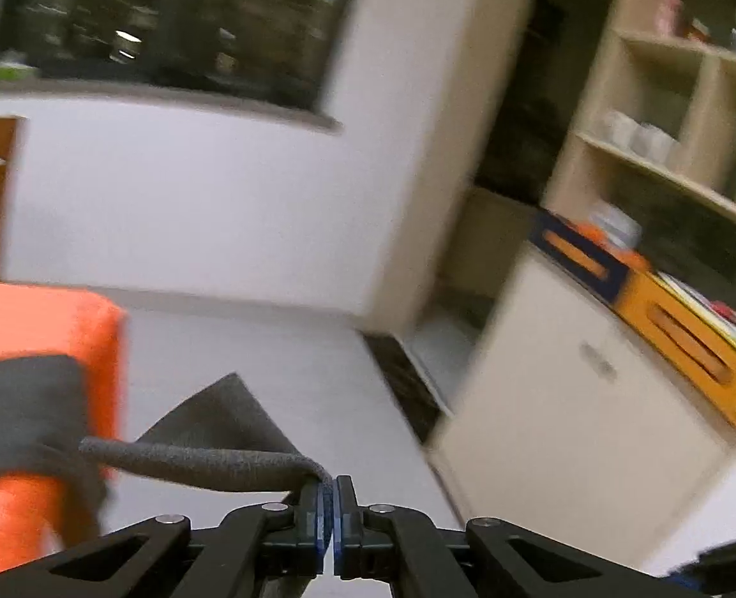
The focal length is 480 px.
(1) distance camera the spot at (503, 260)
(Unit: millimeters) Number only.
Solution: 2790
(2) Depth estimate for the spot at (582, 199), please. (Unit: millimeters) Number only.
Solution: 1231
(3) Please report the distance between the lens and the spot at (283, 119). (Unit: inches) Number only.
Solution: 66.1
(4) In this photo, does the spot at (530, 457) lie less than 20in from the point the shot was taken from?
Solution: No
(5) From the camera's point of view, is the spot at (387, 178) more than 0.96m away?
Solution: Yes
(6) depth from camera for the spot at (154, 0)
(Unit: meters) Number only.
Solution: 1.375
